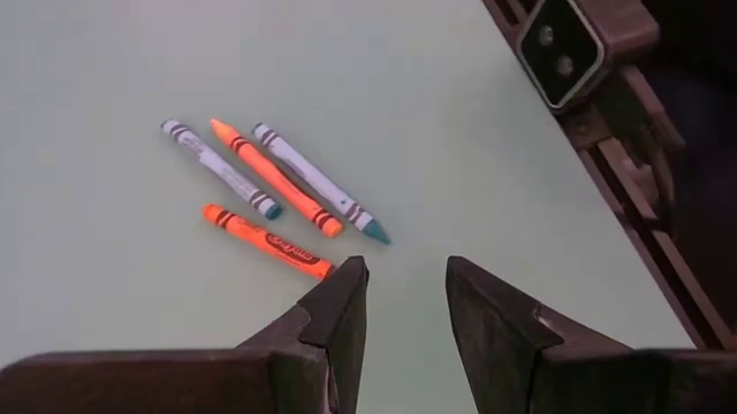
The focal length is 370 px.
Query: What's the distance from my viewpoint to the orange crayon located at (x=316, y=213)? [cm] Answer in JSON.
Result: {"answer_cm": 18.0}
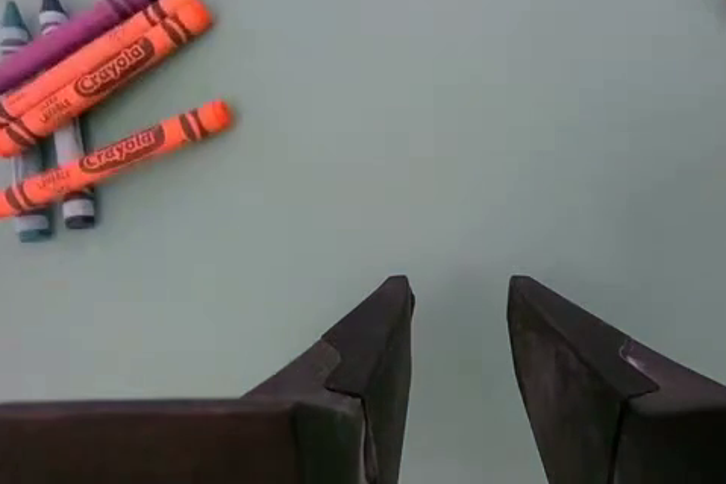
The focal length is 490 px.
Query: What's the distance from my viewpoint to the orange crayon located at (x=185, y=128)? [cm] Answer in JSON.
Result: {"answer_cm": 15.2}
